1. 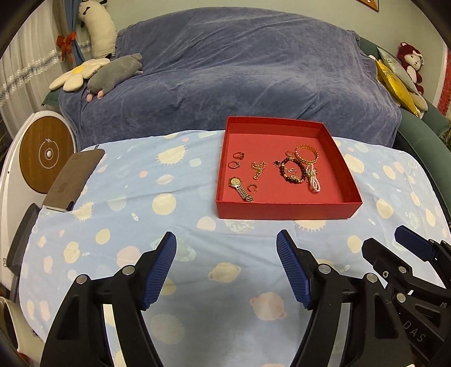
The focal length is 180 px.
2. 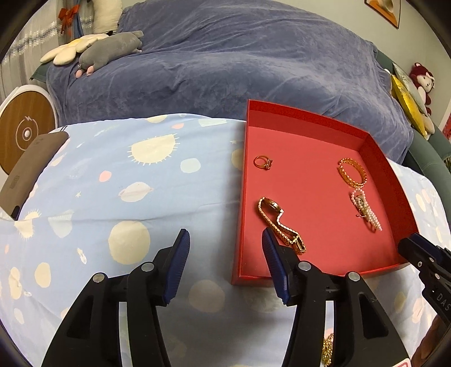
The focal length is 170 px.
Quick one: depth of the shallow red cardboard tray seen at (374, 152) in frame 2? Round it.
Around 22 centimetres
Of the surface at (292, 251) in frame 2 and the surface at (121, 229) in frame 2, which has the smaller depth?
The surface at (292, 251) in frame 2
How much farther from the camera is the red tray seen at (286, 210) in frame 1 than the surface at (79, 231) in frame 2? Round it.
11 centimetres
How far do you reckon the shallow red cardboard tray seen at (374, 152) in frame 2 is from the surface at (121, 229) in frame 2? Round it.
Around 39 centimetres
